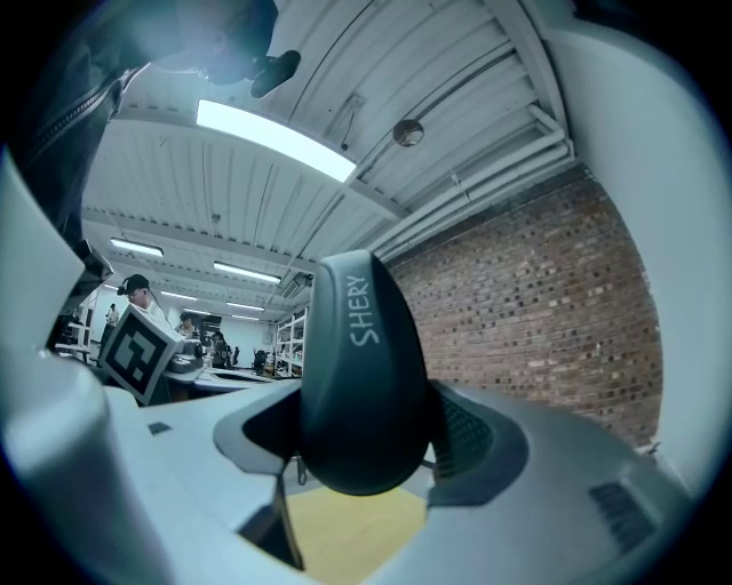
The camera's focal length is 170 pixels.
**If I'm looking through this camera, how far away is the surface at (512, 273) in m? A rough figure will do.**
1.2 m.

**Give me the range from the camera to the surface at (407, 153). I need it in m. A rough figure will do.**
1.3 m.

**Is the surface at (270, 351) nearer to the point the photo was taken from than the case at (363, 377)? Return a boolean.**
False

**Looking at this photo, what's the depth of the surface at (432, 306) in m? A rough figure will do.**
1.7 m.

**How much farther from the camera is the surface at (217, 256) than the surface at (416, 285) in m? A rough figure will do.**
0.7 m.

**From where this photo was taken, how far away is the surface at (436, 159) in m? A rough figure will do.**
1.3 m.

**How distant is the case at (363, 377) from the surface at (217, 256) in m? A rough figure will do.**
4.0 m.

